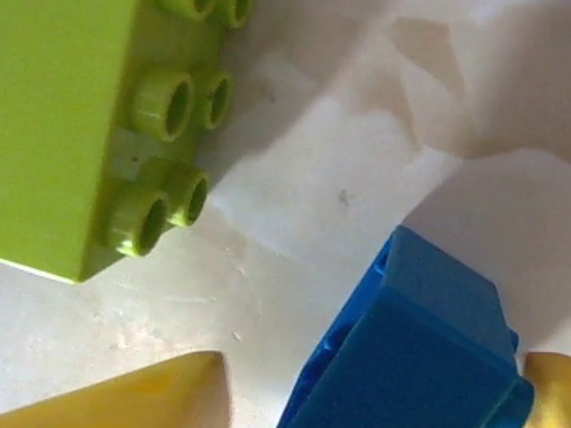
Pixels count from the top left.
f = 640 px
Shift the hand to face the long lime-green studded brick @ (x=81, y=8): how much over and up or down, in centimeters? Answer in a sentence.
Relative to where the gripper currently aims, the long lime-green studded brick @ (x=81, y=8) lies 3.4 cm left and 5.5 cm up.
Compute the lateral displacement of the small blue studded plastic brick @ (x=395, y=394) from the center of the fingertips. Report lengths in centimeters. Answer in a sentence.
Measured sideways from the fingers, the position of the small blue studded plastic brick @ (x=395, y=394) is 0.2 cm right.
